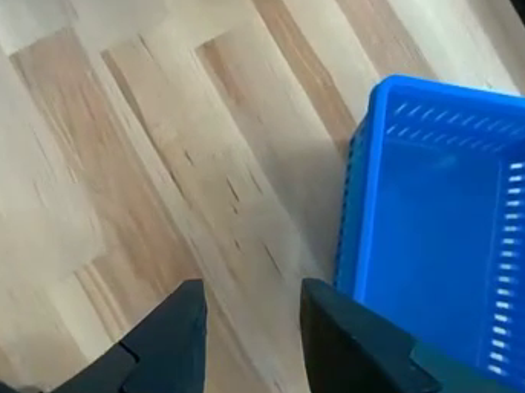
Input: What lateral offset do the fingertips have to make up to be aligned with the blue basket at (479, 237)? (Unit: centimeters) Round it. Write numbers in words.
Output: fifteen centimetres right
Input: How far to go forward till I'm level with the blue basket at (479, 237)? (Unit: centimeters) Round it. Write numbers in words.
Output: seventeen centimetres
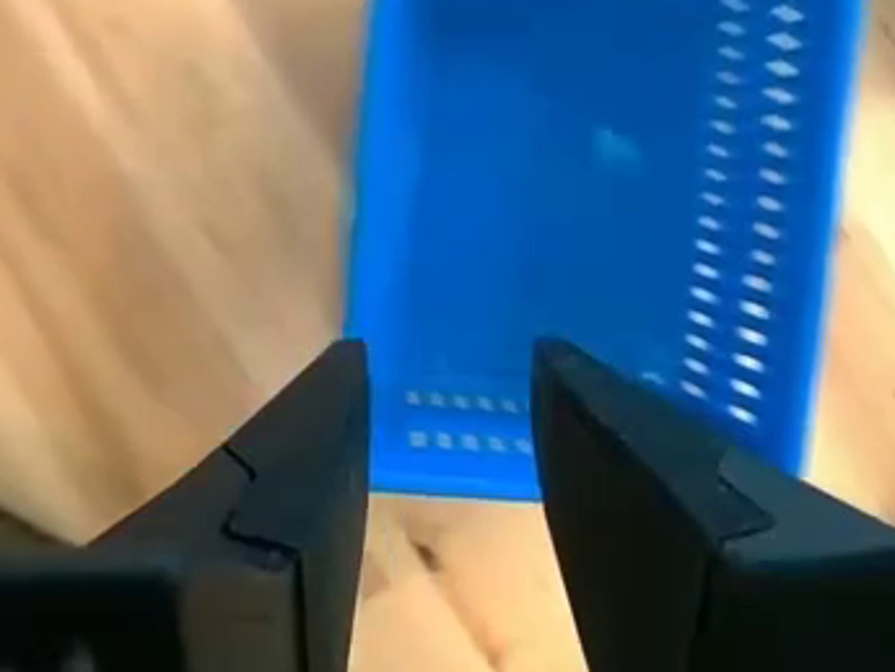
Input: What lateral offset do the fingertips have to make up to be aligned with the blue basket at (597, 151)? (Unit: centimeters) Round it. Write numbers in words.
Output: six centimetres right
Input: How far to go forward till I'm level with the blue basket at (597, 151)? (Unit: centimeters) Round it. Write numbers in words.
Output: sixteen centimetres
